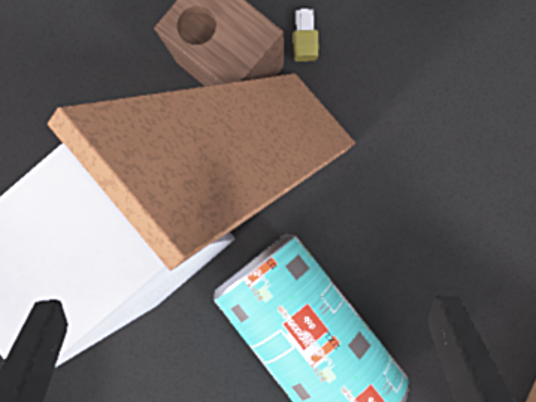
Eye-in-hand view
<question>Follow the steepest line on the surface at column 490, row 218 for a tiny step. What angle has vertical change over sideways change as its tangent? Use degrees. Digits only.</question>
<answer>0</answer>
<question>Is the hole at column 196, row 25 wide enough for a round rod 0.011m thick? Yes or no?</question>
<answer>Yes.</answer>
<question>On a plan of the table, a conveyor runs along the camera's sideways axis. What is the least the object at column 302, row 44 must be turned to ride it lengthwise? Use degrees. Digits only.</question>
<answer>88</answer>
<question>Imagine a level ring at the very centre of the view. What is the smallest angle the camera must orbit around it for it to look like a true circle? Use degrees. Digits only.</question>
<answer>4</answer>
